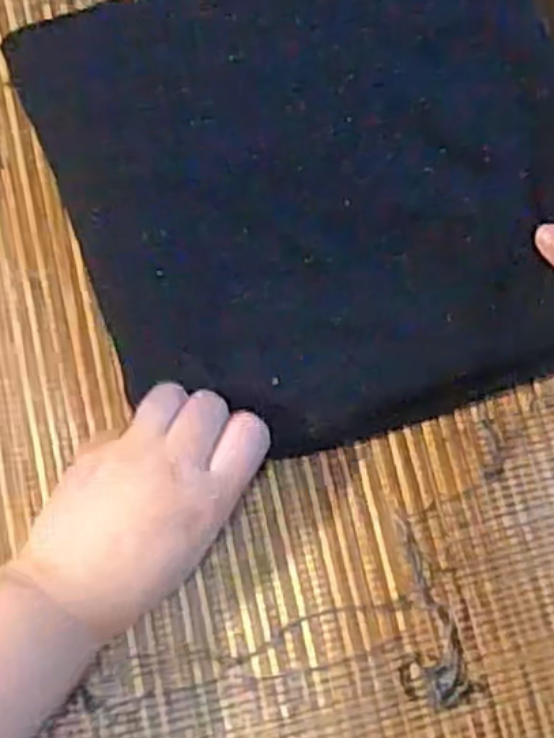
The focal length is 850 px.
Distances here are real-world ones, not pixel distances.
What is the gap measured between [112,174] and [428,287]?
0.167 meters

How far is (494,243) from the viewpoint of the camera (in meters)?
0.434

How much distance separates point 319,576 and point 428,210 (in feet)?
0.632

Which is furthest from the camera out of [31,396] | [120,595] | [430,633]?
[31,396]

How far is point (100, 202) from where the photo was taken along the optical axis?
1.434ft

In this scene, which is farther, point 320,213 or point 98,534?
point 320,213

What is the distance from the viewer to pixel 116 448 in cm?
37.0

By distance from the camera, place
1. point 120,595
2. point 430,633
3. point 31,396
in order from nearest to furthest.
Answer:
point 120,595 < point 430,633 < point 31,396

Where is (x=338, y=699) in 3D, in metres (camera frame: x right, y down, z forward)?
(0.028, 0.153, 0.383)

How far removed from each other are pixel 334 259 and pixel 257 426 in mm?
101

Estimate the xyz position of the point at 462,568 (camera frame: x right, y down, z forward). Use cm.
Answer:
(8.9, 9.6, 39.8)

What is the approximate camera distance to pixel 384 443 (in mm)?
421

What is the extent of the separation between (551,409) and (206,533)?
0.624 ft

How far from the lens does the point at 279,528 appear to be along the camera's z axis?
1.352 ft

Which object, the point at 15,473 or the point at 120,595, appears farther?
the point at 15,473

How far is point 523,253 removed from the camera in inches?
17.01

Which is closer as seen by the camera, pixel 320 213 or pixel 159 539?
pixel 159 539

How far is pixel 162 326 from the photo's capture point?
0.424 m

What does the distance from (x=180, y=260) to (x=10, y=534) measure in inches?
6.09

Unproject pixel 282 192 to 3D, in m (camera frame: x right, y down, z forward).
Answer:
(0.004, -0.087, 0.435)

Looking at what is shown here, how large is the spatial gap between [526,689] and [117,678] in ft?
0.621

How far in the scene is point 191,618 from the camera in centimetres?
40.2

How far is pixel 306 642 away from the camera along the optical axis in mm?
394
